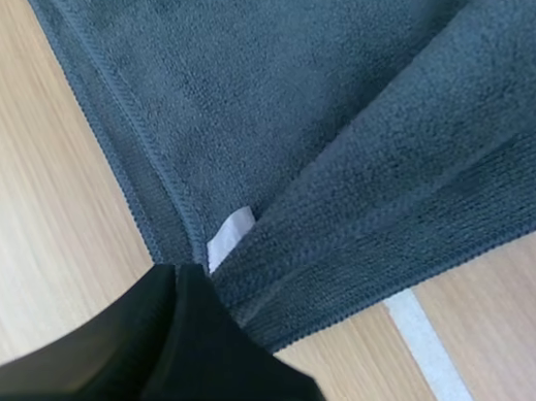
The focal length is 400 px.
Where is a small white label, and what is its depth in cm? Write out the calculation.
Location: (227, 234)
Edge pixels: (207, 261), (250, 209)
Span in the image = √((250 - 207)² + (261 - 209)²) = 67 px
Actual span ≈ 2.8 cm
Distance from the camera = focal length · actual span / span in the image = 400 · 2.8 / 67 = 16.7 cm
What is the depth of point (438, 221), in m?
0.157
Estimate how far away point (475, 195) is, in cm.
15.6
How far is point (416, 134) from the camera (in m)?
0.148
